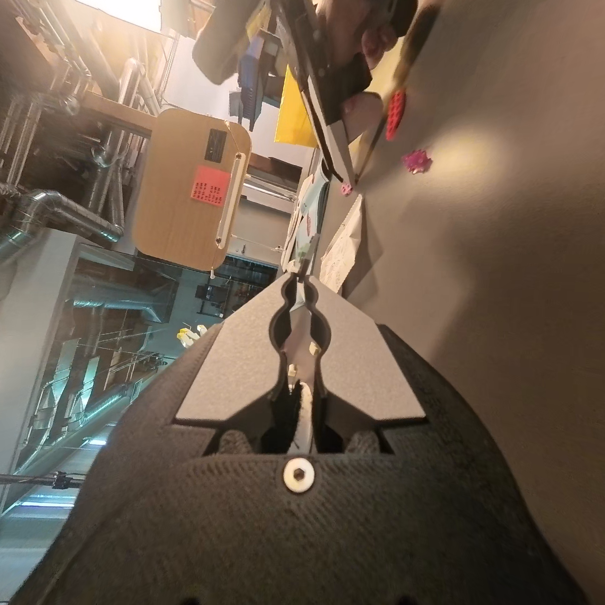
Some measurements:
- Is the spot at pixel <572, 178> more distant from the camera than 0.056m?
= yes
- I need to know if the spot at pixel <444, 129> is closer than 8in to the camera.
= yes
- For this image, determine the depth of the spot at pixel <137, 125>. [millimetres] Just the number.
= 2639
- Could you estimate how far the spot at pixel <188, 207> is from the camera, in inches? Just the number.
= 23
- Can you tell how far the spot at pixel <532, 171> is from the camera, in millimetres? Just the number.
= 92
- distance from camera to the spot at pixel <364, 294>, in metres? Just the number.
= 0.19
